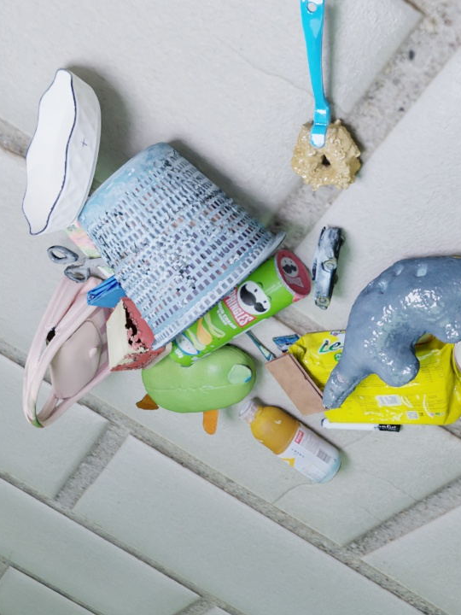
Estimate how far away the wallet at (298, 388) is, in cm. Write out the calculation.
Opposite edges: (277, 357), (319, 413)
Real size parallel to the image plane: about 10.3 cm
Size in pixels = sqrt((319 - 277)^2 + (413 - 357)^2) = 70 px
Focal length: about 780 px
Distance from the camera = focal length * real size / size in pixels = 780 * 10.3 / 70 = 114.8 cm
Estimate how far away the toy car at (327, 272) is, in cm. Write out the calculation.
Opposite edges: (334, 226), (317, 306)
Real size parallel to the image plane: about 10.8 cm
Size in pixels = sqrt((334 - 317)^2 + (306 - 226)^2) = 82 px
Distance from the camera = focal length * real size / size in pixels = 780 * 10.8 / 82 = 102.7 cm
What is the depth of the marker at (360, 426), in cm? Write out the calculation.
Opposite edges: (321, 422), (400, 430)
Real size parallel to the image plane: about 12.8 cm
Size in pixels = sqrt((400 - 321)^2 + (430 - 422)^2) = 79 px
Distance from the camera = focal length * real size / size in pixels = 780 * 12.8 / 79 = 126.4 cm
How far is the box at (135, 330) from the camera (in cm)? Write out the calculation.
Opposite edges: (128, 297), (128, 370)
Real size parallel to the image plane: about 10.6 cm
Size in pixels = 370 - 297 = 73 px
Distance from the camera = focal length * real size / size in pixels = 780 * 10.6 / 73 = 113.3 cm
